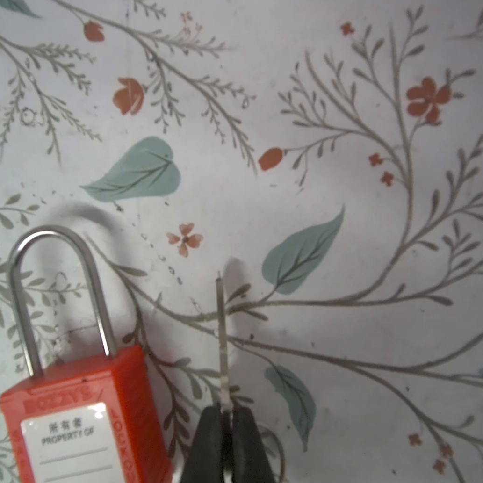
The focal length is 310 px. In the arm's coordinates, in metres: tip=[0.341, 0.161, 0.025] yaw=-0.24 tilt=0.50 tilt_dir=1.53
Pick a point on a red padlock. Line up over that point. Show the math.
Red padlock: pixel (84, 440)
Where the gripper would land: (225, 424)
Gap right in the picture: about -0.041 m
Gap up in the picture: about -0.003 m
Picture right, in the arm's axes = (cos(yaw), sin(yaw)) = (cos(-0.24), sin(-0.24)) = (0.971, -0.238)
Picture up, in the arm's axes = (-sin(yaw), cos(yaw)) = (0.238, 0.971)
Move = gap right * picture right + gap up * picture up = -0.041 * (0.971, -0.238) + (-0.003) * (0.238, 0.971) = (-0.041, 0.007) m
Goal = tip + move = (0.341, 0.161) + (-0.041, 0.007) = (0.300, 0.168) m
Length of the move = sqrt((-0.041)^2 + 0.007^2) = 0.042 m
Lined up to begin with (within 0.02 m)? 0.042 >= 0.02, so no
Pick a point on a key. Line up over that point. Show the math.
Key: pixel (223, 343)
Where the gripper would land: (225, 424)
Gap right in the picture: about -0.002 m
Gap up in the picture: about 0.020 m
Picture right, in the arm's axes = (cos(yaw), sin(yaw)) = (cos(-0.24), sin(-0.24)) = (0.971, -0.238)
Picture up, in the arm's axes = (-sin(yaw), cos(yaw)) = (0.238, 0.971)
Move = gap right * picture right + gap up * picture up = -0.002 * (0.971, -0.238) + 0.020 * (0.238, 0.971) = (0.003, 0.020) m
Goal = tip + move = (0.341, 0.161) + (0.003, 0.020) = (0.344, 0.181) m
Length of the move = sqrt(0.003^2 + 0.020^2) = 0.02022 m
Lined up to begin with (within 0.02 m)? 0.02022 >= 0.02, so no
